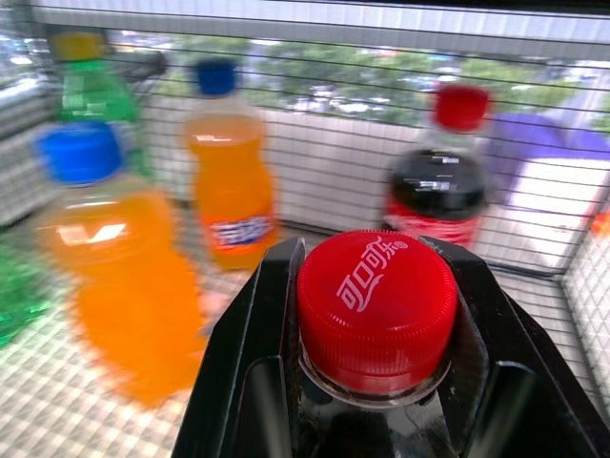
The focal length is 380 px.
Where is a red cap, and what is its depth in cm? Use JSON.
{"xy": [376, 305], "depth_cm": 6.6}
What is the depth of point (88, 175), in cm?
15.5
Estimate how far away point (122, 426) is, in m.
0.23
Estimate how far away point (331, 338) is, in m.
0.07
